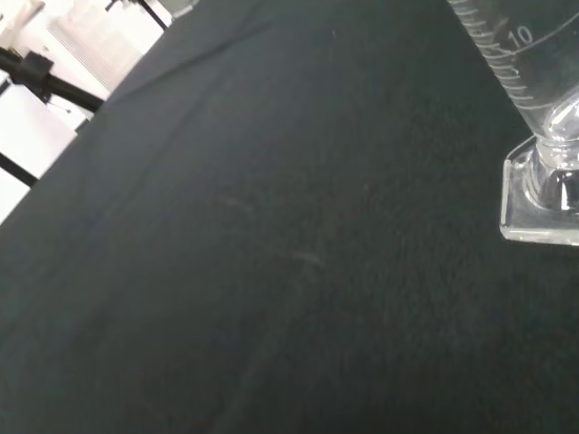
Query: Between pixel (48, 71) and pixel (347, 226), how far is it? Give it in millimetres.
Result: 586 millimetres
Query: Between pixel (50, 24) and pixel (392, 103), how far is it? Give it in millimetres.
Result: 2314 millimetres
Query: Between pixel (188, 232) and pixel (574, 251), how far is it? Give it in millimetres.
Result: 217 millimetres
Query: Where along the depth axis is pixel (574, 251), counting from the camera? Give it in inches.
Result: 7.2 inches
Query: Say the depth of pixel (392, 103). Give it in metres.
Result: 0.307 metres
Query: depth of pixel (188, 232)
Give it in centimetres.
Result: 35.3 centimetres
